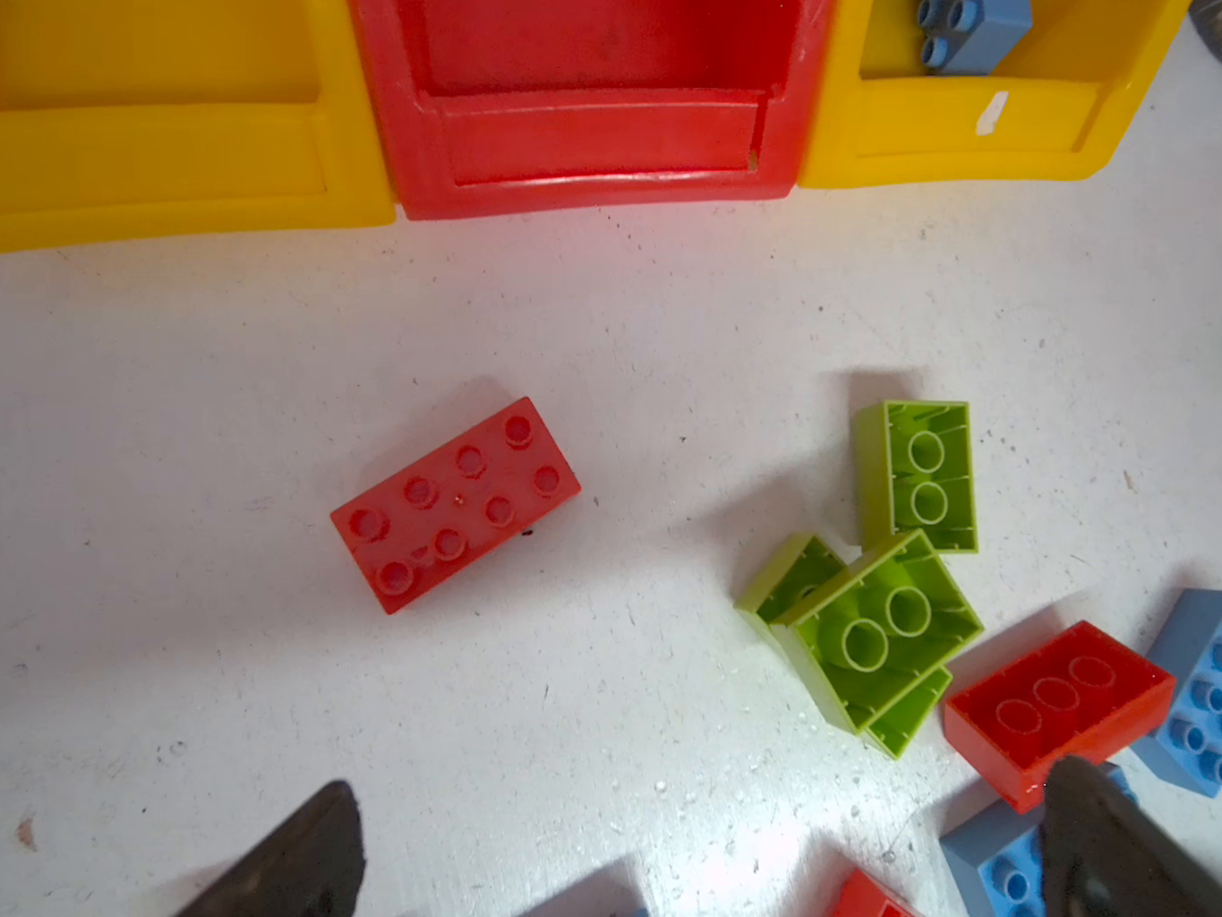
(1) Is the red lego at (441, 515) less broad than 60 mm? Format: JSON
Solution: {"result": true}
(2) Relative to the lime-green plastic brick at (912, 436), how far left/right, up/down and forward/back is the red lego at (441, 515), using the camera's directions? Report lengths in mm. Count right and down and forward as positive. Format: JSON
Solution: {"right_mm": -148, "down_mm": 23, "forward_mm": -29}
